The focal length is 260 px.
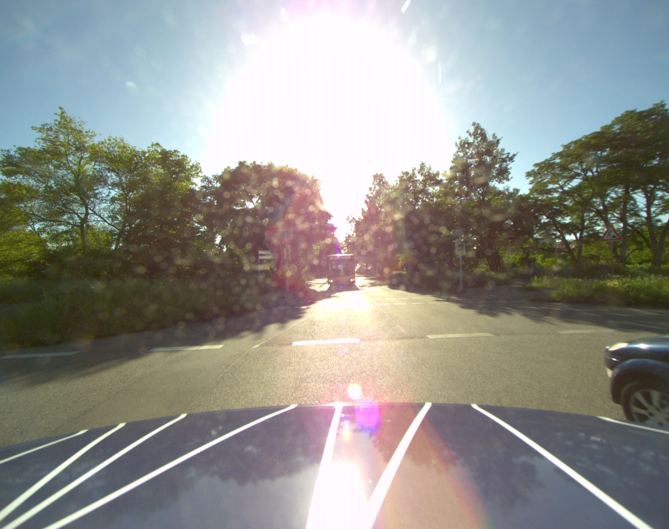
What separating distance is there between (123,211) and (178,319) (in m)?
16.3

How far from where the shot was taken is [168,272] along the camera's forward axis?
1872cm

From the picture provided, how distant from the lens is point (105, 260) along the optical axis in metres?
16.8

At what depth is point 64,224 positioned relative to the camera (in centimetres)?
1667

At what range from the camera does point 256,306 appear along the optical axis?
10.1 m

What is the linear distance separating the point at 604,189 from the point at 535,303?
94.1 feet

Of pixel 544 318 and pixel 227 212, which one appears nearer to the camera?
pixel 544 318

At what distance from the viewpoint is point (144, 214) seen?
17.5 metres

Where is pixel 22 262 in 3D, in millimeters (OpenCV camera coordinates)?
(-21138, -79, 18266)

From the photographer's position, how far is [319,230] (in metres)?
28.2

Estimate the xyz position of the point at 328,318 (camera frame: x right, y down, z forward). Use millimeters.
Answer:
(-198, 1840, 8802)

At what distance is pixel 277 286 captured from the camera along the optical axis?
66.0 ft

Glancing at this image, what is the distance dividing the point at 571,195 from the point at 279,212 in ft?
102

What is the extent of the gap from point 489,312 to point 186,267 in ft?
70.5

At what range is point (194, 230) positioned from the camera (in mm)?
23445

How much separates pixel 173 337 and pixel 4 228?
16.5m

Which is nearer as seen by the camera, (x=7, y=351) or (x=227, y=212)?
(x=7, y=351)

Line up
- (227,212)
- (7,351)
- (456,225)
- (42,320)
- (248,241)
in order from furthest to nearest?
(456,225), (227,212), (248,241), (42,320), (7,351)

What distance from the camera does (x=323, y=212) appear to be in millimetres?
28251

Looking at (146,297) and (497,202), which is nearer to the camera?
(146,297)

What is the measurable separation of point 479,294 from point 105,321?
1563 centimetres

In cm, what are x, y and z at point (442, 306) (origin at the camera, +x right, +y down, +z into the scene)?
(442, 169, 1044)

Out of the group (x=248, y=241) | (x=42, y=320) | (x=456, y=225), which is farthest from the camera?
(x=456, y=225)
